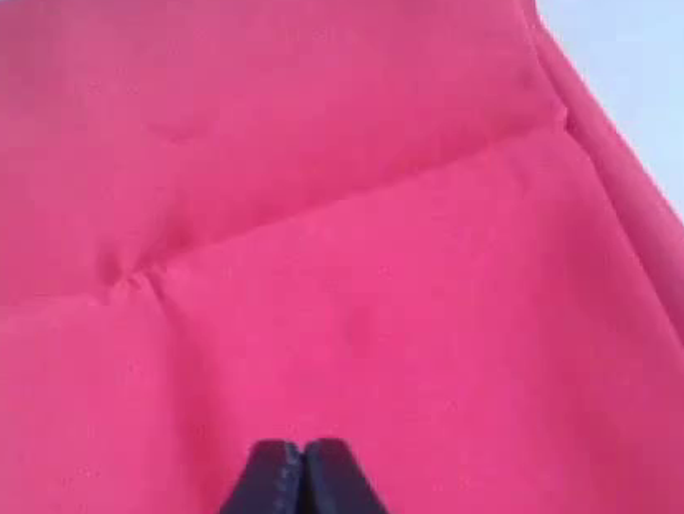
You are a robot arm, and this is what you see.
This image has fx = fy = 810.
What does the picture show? A creased, bright pinkish-red cloth lies on a pale surface, with dark gripper fingertips at the bottom edge.
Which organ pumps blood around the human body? The heart pumps blood around the human body.
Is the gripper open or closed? The gripper looks closed, with its two fingertips together.
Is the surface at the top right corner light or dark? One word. Light
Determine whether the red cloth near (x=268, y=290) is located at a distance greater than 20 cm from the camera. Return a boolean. true
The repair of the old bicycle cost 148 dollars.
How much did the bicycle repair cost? 148 dollars
